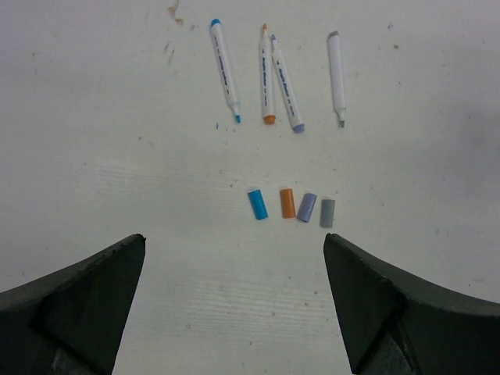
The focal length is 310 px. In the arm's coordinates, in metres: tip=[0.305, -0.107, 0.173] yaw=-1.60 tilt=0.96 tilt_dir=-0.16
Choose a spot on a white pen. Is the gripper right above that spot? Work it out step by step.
White pen: at (283, 77)
Spot straight below the gripper: (213, 231)
Gap right in the picture ≈ 0.072 m
Gap up in the picture ≈ 0.167 m
Picture right, in the arm's axes = (cos(yaw), sin(yaw)) = (cos(-1.60), sin(-1.60)) = (-0.029, -1.000)
Picture up, in the arm's axes = (-sin(yaw), cos(yaw)) = (1.000, -0.029)
Move = gap right * picture right + gap up * picture up = 0.072 * (-0.029, -1.000) + 0.167 * (1.000, -0.029) = (0.165, -0.077) m
Target = tip + move = (0.305, -0.107) + (0.165, -0.077) = (0.470, -0.184) m
Length of the move = sqrt(0.165^2 + (-0.077)^2) = 0.182 m
Lined up (within 0.02 m)? 0.182 >= 0.02, so no
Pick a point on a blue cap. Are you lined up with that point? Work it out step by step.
Blue cap: at (255, 198)
Spot straight below the gripper: (213, 231)
Gap right in the picture ≈ 0.042 m
Gap up in the picture ≈ 0.033 m
Picture right, in the arm's axes = (cos(yaw), sin(yaw)) = (cos(-1.60), sin(-1.60)) = (-0.029, -1.000)
Picture up, in the arm's axes = (-sin(yaw), cos(yaw)) = (1.000, -0.029)
Move = gap right * picture right + gap up * picture up = 0.042 * (-0.029, -1.000) + 0.033 * (1.000, -0.029) = (0.032, -0.043) m
Target = tip + move = (0.305, -0.107) + (0.032, -0.043) = (0.337, -0.150) m
Length of the move = sqrt(0.032^2 + (-0.043)^2) = 0.054 m
Lined up (within 0.02 m)? 0.054 >= 0.02, so no
